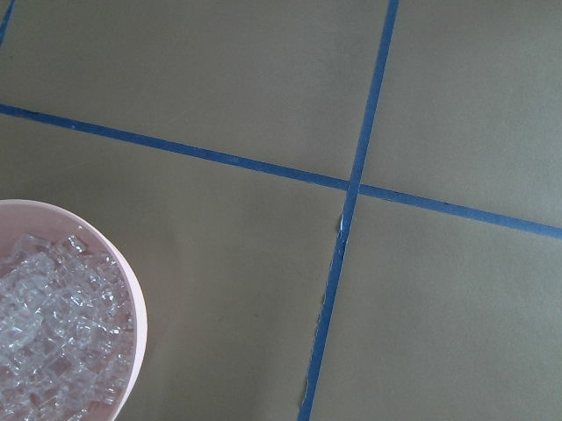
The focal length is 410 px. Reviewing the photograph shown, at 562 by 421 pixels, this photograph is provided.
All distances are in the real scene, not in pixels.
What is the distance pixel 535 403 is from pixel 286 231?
0.875ft

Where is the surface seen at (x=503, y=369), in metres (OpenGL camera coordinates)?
(0.197, -0.143, -0.361)

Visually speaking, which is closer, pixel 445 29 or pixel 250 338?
pixel 250 338

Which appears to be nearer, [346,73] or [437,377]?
[437,377]

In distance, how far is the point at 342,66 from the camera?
1.372 feet

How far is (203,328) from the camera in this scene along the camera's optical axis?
14.68 inches

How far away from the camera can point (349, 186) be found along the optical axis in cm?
39.5

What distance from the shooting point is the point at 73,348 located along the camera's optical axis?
1.081 feet

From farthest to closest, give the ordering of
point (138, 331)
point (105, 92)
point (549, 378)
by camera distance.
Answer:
1. point (105, 92)
2. point (549, 378)
3. point (138, 331)

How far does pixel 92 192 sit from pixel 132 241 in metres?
0.065

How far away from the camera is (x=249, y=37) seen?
427 millimetres

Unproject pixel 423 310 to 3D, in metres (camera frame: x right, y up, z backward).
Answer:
(0.130, -0.092, -0.372)

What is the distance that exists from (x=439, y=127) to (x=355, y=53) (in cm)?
11.5

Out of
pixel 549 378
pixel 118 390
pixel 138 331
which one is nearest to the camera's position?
pixel 138 331

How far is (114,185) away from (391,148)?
10.83 inches

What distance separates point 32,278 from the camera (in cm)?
33.6

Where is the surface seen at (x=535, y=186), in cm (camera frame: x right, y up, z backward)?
(24.4, 2.2, -39.1)

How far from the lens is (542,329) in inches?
14.43

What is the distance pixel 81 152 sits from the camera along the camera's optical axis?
40.8 cm

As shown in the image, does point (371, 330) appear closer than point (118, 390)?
No

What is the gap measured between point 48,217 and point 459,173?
36.7 cm

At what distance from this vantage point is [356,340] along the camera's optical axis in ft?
1.207

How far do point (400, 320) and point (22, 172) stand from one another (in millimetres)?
395
